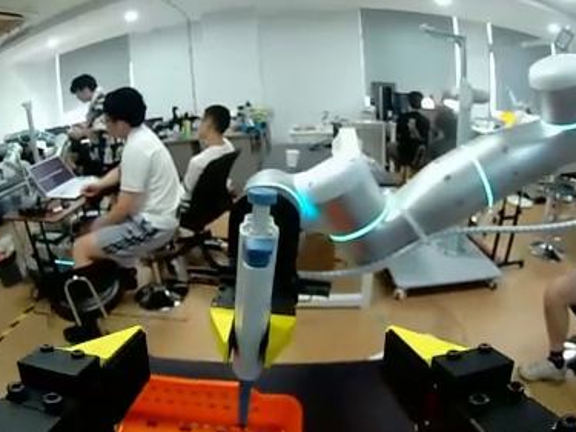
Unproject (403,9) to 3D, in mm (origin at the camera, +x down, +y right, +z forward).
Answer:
(-3200, 1877, 4156)

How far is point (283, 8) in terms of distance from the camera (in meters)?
4.220

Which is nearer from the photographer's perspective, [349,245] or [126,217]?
[349,245]

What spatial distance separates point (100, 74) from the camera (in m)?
4.515

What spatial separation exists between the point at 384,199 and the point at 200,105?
15.881 ft

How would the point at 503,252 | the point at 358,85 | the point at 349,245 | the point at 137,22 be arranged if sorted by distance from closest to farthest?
the point at 349,245 < the point at 503,252 < the point at 137,22 < the point at 358,85

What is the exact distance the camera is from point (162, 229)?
66.80 inches

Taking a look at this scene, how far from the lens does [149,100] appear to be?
4719 mm

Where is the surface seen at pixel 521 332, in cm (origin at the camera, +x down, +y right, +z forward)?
(66.5, 135.4, 143.2)

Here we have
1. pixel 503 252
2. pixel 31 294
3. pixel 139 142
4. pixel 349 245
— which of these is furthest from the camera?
pixel 503 252

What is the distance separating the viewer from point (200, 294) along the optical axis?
2.047 metres

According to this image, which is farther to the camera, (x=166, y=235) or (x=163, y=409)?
(x=166, y=235)

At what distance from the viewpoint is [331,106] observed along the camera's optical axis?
15.712 ft

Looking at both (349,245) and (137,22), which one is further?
(137,22)

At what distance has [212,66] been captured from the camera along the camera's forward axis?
446.8 cm

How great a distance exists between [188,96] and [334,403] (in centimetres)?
505.3

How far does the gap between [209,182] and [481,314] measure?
188.6 centimetres

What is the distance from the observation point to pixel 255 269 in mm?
198

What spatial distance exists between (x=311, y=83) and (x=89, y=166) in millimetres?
3389

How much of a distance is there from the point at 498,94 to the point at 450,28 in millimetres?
1384

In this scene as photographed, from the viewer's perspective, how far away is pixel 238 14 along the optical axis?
4.153 metres

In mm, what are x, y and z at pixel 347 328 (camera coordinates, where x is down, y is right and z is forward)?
(613, 335, 1699)

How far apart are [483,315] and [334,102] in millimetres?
3932
